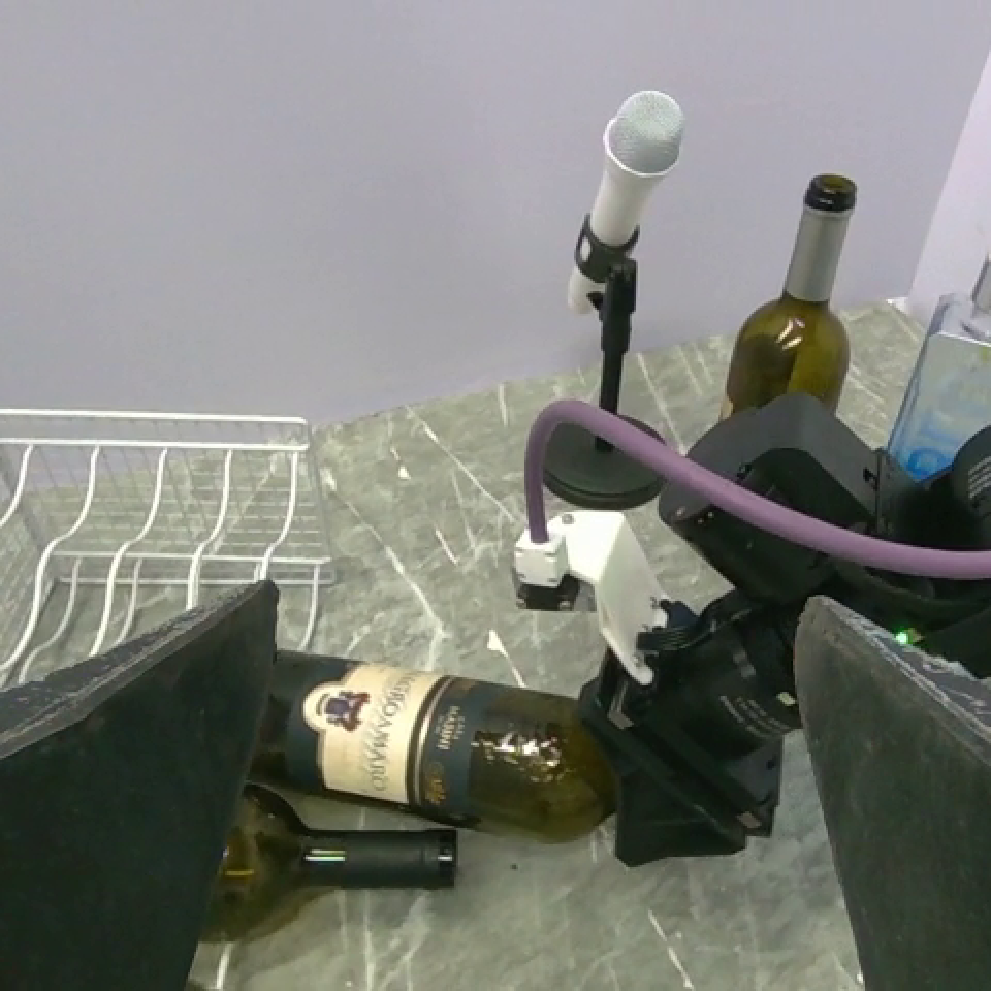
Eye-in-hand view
Does the TCP fall short of the dark wine bottle at (x=467, y=752) after 160 mm along its heading? Reply YES or NO.
NO

Determine the left-right offset of the dark wine bottle at (x=467, y=752) from the fingertips. Use mm. A rough figure will do.
46 mm to the left

